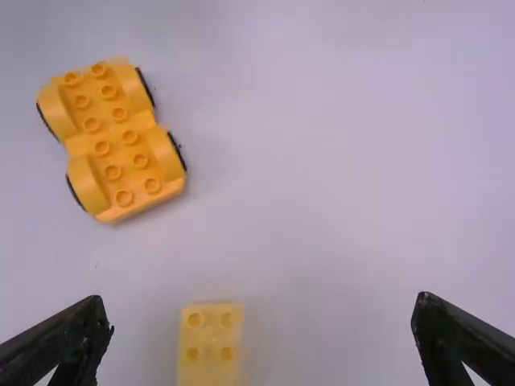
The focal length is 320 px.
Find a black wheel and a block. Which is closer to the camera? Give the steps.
Black wheel: at (138, 70), depth: about 19.3 cm
Block: at (210, 341), depth: about 15.7 cm
Compare the depths: 15.7 < 19.3
Closer: block
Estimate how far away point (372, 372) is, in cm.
18.3
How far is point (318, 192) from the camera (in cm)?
20.9
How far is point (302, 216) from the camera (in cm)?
20.3
